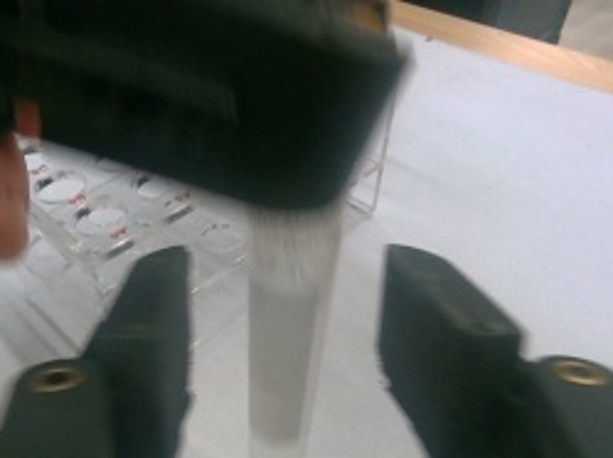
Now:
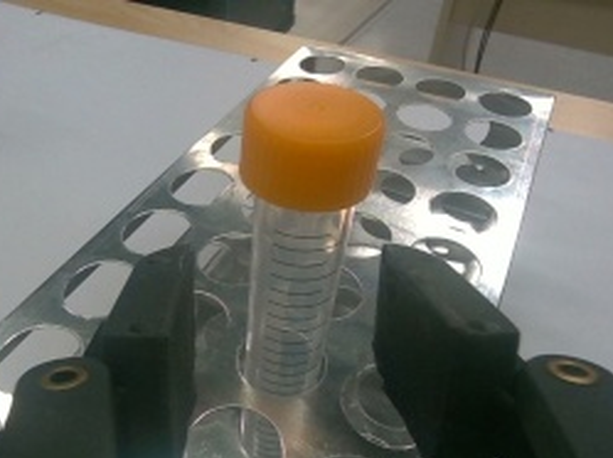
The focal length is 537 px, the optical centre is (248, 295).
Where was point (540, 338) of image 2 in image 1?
out of view
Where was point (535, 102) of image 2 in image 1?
out of view
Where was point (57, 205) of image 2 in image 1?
[539, 290]
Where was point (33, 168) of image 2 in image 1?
[491, 234]
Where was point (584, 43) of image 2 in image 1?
out of view
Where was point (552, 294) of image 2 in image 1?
out of view
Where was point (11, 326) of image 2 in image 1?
out of view
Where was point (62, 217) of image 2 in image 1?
[550, 308]
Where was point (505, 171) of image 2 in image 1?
out of view
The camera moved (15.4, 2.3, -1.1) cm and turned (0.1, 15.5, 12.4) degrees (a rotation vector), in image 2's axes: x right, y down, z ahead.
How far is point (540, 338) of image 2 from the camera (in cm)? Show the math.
Same point in image 1: out of view, so can't triangulate
Depth by eye ~ 21.6 cm
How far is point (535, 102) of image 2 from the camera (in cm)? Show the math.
Same point in image 1: out of view, so can't triangulate
Depth by eye ~ 19.4 cm
